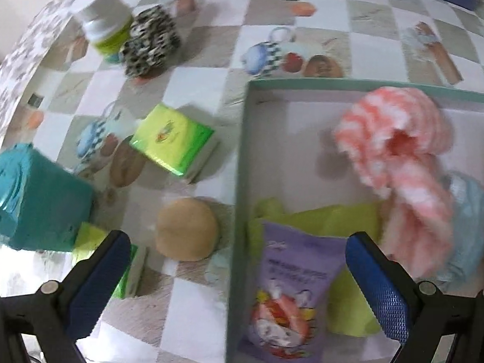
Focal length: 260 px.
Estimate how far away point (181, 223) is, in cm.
18.7
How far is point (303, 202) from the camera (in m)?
0.186
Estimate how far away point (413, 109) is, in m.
0.126
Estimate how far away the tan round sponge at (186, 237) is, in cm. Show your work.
True span ~ 4.9 cm
Endpoints: (185, 261), (188, 197)
Apparent span = sqrt((188 - 185)**2 + (261 - 197)**2) = 64 px
Depth = focal length * true span / apparent span = 260 * 4.9 / 64 = 19.9 cm
